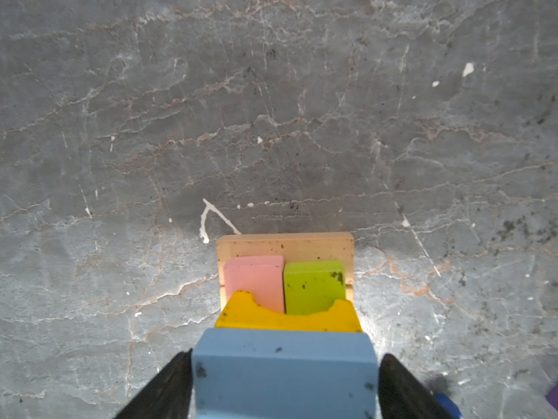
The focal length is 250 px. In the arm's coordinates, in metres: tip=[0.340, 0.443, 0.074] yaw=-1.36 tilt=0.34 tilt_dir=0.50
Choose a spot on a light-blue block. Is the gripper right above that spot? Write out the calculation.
Light-blue block: pixel (280, 383)
Where the gripper would land: (284, 364)
Offset right in the picture ~ 0.001 m
Offset up in the picture ~ 0.003 m
Picture right, in the arm's axes = (cos(yaw), sin(yaw)) = (cos(-1.36), sin(-1.36)) = (0.209, -0.978)
Picture up, in the arm's axes = (-sin(yaw), cos(yaw)) = (0.978, 0.209)
Move = offset right * picture right + offset up * picture up = 0.001 * (0.209, -0.978) + 0.003 * (0.978, 0.209) = (0.003, 0.000) m
New position = tip + move = (0.340, 0.443) + (0.003, 0.000) = (0.343, 0.443) m
Length of the move = sqrt(0.003**2 + 0.000**2) = 0.003 m
Lined up (within 0.02 m)? 0.003 < 0.02, so yes
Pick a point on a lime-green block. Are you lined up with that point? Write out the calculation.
Lime-green block: pixel (314, 284)
Where the gripper would land: (284, 364)
Offset right in the picture ~ 0.012 m
Offset up in the picture ~ 0.018 m
Picture right, in the arm's axes = (cos(yaw), sin(yaw)) = (cos(-1.36), sin(-1.36)) = (0.209, -0.978)
Picture up, in the arm's axes = (-sin(yaw), cos(yaw)) = (0.978, 0.209)
Move = offset right * picture right + offset up * picture up = 0.012 * (0.209, -0.978) + 0.018 * (0.978, 0.209) = (0.020, -0.008) m
New position = tip + move = (0.340, 0.443) + (0.020, -0.008) = (0.360, 0.435) m
Length of the move = sqrt(0.020**2 + (-0.008)**2) = 0.022 m
Lined up (within 0.02 m)? 0.022 >= 0.02, so no
